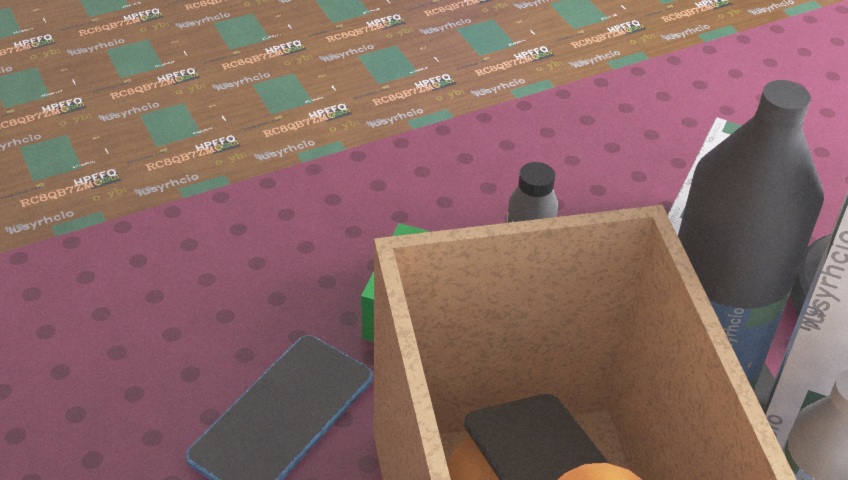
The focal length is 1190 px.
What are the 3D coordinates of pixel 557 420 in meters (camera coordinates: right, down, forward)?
(0.095, 0.128, 0.848)

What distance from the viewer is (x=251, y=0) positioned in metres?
2.497

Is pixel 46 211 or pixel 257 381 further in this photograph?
pixel 46 211

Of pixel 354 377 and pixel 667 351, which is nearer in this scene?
pixel 667 351

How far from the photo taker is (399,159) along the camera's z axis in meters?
1.174

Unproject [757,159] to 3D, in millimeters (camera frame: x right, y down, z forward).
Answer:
(216, -52, 773)

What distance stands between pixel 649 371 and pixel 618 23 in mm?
1736

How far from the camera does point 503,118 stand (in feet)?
4.015

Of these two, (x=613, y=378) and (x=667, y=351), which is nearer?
(x=667, y=351)

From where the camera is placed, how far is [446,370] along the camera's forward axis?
2.896 feet

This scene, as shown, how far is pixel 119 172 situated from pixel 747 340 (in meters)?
1.478

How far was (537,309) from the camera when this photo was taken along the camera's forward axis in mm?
853

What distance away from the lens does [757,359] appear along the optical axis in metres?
0.892

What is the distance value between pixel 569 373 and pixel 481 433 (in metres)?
0.114

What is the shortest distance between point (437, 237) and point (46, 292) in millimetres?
422

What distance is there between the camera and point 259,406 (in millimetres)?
947

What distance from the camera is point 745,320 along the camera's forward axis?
84.8 centimetres
